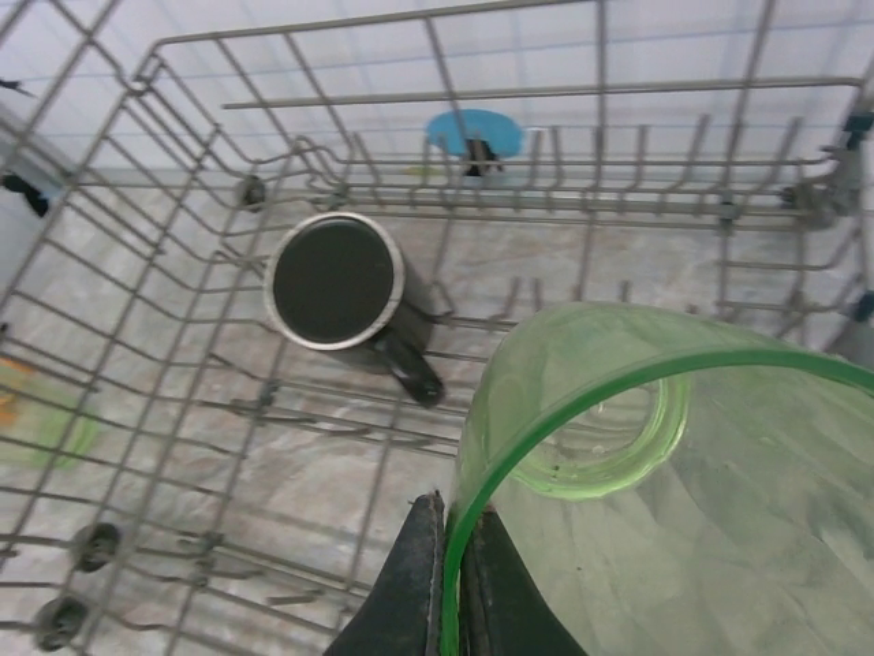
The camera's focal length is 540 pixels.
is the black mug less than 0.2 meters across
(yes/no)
Yes.
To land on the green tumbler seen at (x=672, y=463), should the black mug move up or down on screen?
Down.
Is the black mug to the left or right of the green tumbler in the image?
Left.
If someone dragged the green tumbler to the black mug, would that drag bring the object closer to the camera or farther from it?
Farther.
